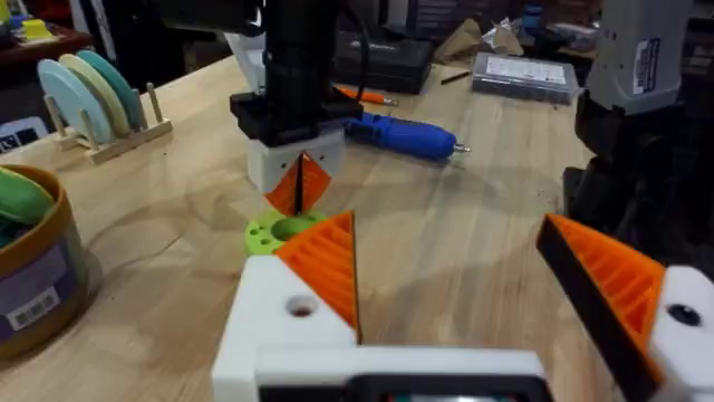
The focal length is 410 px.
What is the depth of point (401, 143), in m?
0.565
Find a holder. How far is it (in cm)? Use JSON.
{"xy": [100, 152], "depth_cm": 52.3}
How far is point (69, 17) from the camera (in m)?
2.738
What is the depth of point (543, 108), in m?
0.749
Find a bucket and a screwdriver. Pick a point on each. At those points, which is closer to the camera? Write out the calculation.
Bucket: at (42, 268), depth ≈ 28.4 cm
Screwdriver: at (415, 139), depth ≈ 55.4 cm
Depths: 28.4 < 55.4
Answer: bucket
